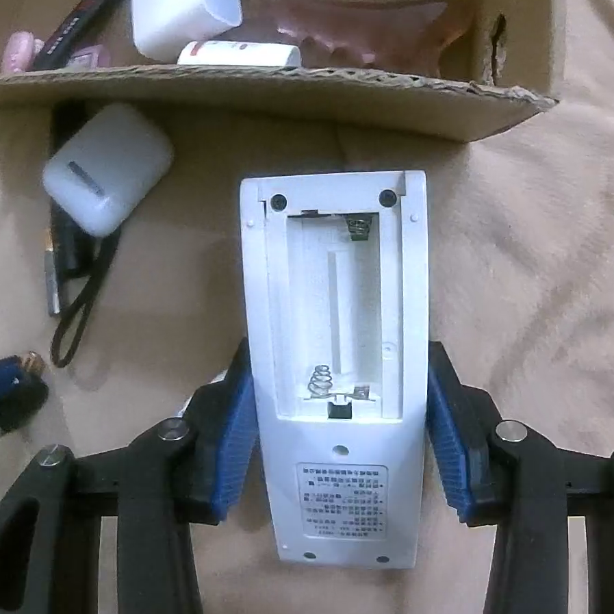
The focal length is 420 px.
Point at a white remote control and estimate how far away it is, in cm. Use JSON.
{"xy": [341, 319], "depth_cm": 10.1}
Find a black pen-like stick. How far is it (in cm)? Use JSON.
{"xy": [88, 11], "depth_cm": 16.0}
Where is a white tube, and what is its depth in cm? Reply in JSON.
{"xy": [239, 53], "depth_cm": 14.8}
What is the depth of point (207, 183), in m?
0.164
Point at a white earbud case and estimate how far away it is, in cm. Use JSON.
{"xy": [105, 168], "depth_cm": 14.4}
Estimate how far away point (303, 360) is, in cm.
10.2
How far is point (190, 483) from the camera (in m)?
0.066
